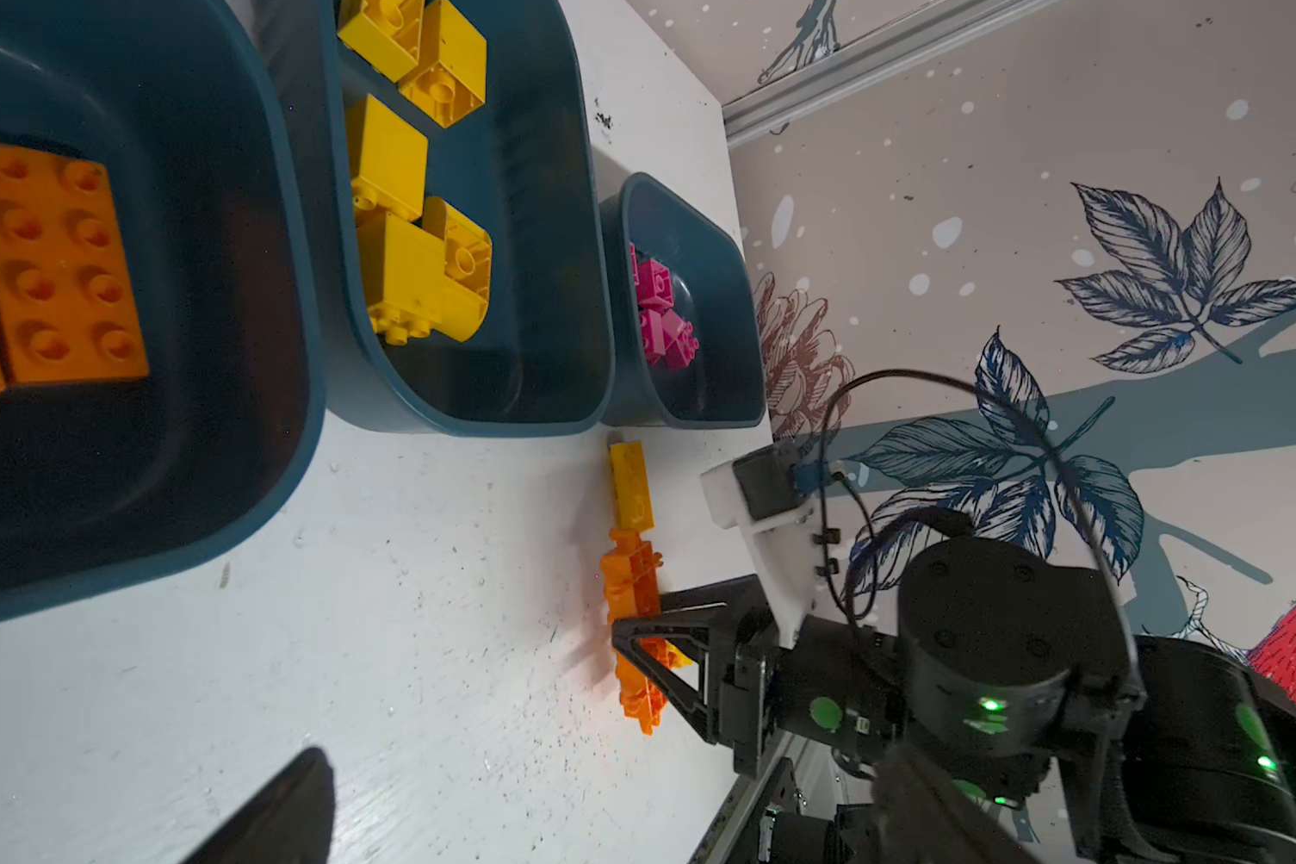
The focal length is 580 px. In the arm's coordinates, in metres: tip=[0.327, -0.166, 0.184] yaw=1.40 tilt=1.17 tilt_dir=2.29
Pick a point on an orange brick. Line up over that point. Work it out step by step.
Orange brick: pixel (41, 199)
Going straight down, the gripper lands at: (150, 718)
Error right in the picture ≈ -0.062 m
Error up in the picture ≈ 0.134 m
Picture right, in the arm's axes = (cos(yaw), sin(yaw)) = (cos(1.40), sin(1.40)) = (0.170, 0.985)
Picture up, in the arm's axes = (-sin(yaw), cos(yaw)) = (-0.985, 0.170)
Move = error right × picture right + error up × picture up = -0.062 × (0.170, 0.985) + 0.134 × (-0.985, 0.170) = (-0.143, -0.038) m
New position = tip + move = (0.327, -0.166) + (-0.143, -0.038) = (0.184, -0.204) m
Distance to move = √((-0.143)² + (-0.038)²) = 0.148 m
Lined up before moving (within 0.02 m)? 0.148 ≥ 0.02, so no
